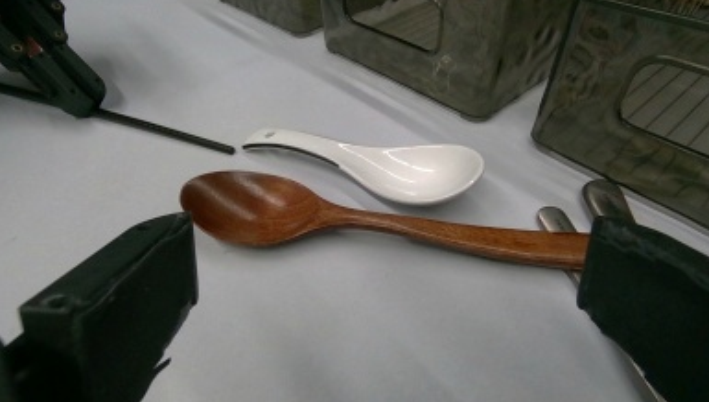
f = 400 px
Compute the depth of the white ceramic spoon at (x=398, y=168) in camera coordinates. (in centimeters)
19.4 centimeters

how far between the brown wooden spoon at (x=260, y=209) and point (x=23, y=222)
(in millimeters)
133 millimeters

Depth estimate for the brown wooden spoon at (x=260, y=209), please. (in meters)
0.180 meters

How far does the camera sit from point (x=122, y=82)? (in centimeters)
30.2 centimeters

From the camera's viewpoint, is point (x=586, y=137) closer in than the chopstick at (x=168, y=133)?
yes

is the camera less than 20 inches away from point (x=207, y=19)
yes

